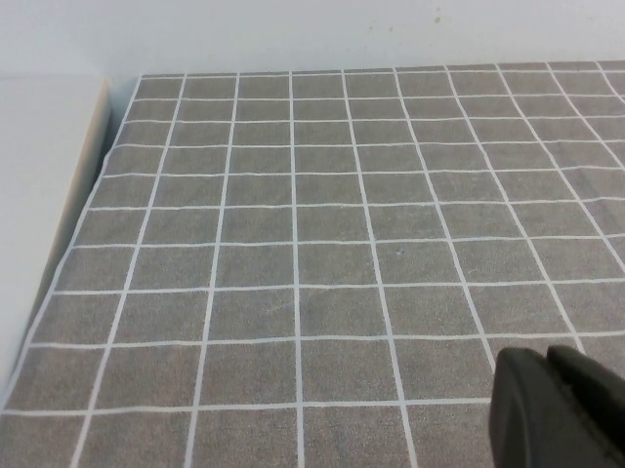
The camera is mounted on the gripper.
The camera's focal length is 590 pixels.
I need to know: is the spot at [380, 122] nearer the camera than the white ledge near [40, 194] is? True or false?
False.
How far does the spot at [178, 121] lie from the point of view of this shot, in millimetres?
481 millimetres.
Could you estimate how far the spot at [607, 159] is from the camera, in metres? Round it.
0.44 metres.
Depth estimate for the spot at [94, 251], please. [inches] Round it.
14 inches.
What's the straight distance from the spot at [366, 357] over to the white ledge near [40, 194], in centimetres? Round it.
25 centimetres.
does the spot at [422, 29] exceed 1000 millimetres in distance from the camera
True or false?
False.
